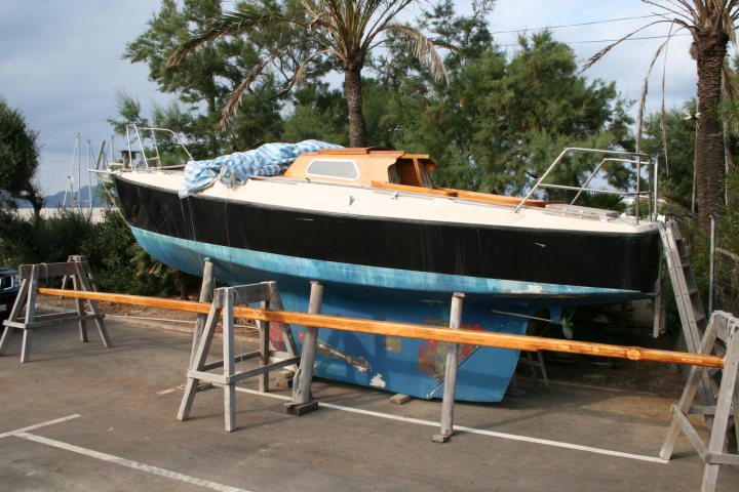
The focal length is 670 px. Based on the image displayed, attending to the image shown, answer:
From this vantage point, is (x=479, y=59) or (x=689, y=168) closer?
(x=479, y=59)

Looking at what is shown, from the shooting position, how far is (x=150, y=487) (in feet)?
16.5

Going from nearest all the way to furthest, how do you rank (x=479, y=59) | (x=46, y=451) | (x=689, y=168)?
1. (x=46, y=451)
2. (x=479, y=59)
3. (x=689, y=168)

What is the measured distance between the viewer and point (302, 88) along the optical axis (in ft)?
51.8

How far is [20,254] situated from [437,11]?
1177 cm

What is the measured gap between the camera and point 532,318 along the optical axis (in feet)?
22.0

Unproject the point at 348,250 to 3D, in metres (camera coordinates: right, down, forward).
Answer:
(-0.23, 0.05, 7.24)

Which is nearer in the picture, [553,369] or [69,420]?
[69,420]

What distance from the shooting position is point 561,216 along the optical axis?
628cm

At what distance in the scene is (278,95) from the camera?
15.9 metres

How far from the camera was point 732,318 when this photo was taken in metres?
4.82

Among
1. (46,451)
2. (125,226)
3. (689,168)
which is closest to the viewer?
(46,451)

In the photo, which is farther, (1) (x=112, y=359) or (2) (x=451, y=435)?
(1) (x=112, y=359)

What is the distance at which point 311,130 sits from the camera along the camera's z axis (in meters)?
14.6

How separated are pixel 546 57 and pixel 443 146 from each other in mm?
2485

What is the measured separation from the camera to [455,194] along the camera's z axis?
741 centimetres

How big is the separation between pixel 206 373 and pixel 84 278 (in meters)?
4.29

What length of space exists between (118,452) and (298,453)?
1.54 metres

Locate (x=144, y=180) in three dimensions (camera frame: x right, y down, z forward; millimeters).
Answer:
(-3126, -904, 9242)

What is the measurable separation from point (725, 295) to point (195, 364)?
20.4 ft

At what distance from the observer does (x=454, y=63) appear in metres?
14.2

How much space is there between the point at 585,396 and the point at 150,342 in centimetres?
653

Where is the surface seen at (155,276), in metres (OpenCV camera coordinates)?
(-4.72, 0.67, 14.70)
